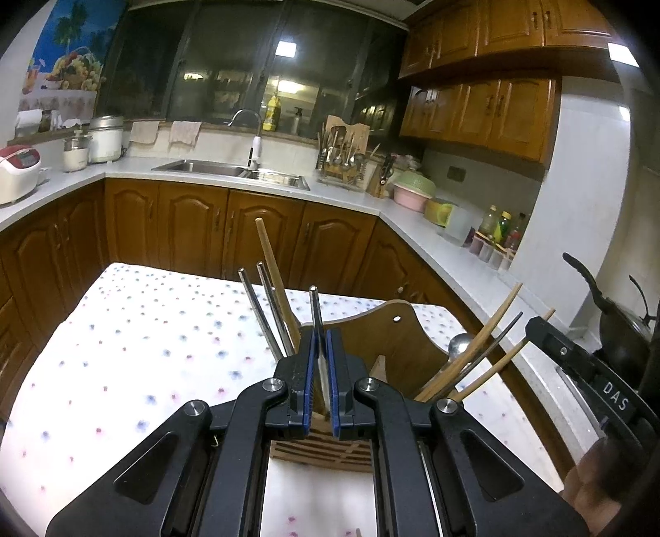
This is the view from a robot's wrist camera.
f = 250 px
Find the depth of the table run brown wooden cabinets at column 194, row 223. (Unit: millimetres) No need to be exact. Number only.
1093
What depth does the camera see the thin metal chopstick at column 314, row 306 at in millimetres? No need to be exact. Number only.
137
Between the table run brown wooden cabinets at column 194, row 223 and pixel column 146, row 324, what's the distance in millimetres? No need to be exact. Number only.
897
